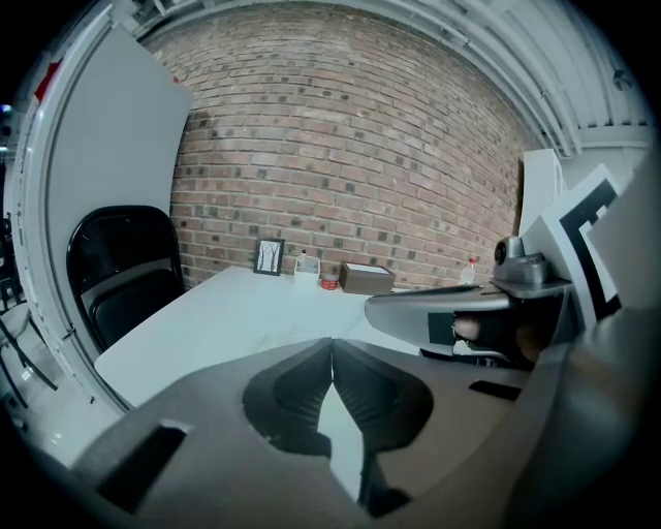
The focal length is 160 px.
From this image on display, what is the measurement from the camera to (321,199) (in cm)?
60.2

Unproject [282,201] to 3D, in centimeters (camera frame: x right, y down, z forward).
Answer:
(-19.4, -24.2, 58.6)

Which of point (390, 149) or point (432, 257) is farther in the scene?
point (432, 257)

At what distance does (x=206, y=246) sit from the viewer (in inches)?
23.25

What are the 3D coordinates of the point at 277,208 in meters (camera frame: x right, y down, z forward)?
(-0.216, -0.219, 0.591)

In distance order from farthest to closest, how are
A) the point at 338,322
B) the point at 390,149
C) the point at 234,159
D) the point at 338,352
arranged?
the point at 390,149 > the point at 234,159 > the point at 338,322 > the point at 338,352

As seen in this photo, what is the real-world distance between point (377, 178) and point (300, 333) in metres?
0.64

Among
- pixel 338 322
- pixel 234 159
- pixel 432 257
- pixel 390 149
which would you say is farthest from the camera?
pixel 432 257

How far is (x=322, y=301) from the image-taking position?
1.626 feet

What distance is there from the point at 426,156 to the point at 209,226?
1.04m

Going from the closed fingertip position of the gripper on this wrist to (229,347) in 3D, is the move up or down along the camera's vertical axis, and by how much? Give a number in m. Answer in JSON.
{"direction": "down", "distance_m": 0.108}

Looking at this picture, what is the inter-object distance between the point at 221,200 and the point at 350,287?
640mm

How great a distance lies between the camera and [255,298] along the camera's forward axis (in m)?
0.43

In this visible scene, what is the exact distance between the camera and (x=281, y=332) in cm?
32.0

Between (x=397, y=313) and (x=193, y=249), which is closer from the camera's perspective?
(x=397, y=313)

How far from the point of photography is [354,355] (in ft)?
0.28

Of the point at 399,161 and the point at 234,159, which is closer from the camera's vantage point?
the point at 234,159

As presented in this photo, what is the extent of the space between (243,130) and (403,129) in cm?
70.0

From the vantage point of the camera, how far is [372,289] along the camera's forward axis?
0.59 metres

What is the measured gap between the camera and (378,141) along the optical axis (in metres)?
0.55

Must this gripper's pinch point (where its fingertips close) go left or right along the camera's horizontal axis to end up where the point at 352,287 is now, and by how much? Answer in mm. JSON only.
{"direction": "right", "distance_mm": 74}

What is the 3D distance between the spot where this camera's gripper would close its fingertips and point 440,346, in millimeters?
67

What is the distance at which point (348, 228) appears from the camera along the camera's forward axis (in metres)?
0.65

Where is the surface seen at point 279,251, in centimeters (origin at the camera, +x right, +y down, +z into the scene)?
(-21.0, -4.4, 61.5)

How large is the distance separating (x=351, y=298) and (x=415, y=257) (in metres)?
0.41

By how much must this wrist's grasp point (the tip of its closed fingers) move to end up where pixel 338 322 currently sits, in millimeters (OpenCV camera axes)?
(11, 107, 285)

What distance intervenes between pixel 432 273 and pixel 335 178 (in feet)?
2.23
